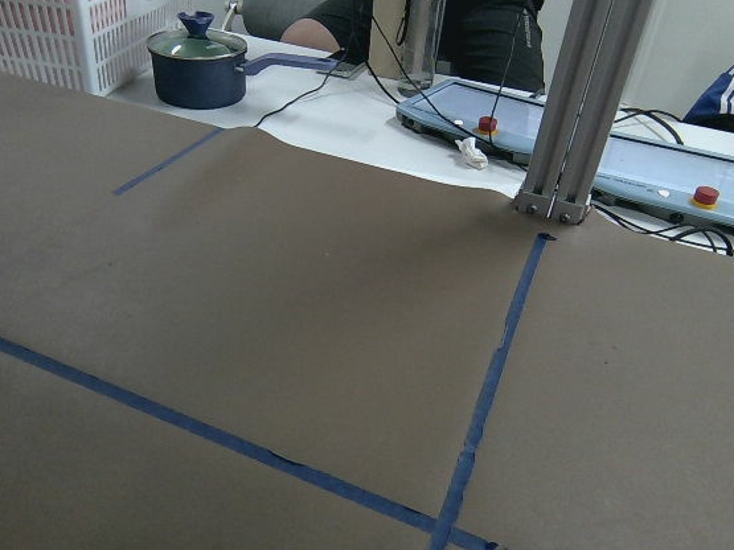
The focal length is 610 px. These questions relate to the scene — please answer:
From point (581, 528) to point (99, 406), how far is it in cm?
30.2

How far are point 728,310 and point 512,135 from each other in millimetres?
528

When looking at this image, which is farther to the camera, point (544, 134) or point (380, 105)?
point (380, 105)

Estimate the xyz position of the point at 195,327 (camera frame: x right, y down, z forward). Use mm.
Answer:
(-129, 39, 456)

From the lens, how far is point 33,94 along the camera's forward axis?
79.7cm

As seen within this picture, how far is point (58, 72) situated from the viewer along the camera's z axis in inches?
38.52

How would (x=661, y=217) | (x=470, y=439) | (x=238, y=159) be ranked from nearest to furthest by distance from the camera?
1. (x=470, y=439)
2. (x=238, y=159)
3. (x=661, y=217)

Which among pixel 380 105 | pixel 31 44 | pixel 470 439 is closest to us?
pixel 470 439

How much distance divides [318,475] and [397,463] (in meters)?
0.049

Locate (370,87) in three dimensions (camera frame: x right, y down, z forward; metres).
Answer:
(0.007, -0.368, 1.210)

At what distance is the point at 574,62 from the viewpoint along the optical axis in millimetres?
537

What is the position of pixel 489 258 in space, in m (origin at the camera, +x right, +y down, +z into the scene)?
(0.113, -0.015, 0.567)

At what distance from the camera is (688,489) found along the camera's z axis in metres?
0.375

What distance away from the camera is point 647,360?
0.470 meters

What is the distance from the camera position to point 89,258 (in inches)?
20.35

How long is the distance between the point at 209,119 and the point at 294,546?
33.08 inches

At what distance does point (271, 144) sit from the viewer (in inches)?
28.69

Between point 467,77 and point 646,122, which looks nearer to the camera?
point 646,122

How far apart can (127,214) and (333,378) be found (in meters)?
0.285

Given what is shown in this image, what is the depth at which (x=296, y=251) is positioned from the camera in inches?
21.65

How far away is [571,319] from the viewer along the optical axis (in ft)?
1.652

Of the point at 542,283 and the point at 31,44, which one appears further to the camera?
the point at 31,44

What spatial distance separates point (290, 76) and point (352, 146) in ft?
1.108
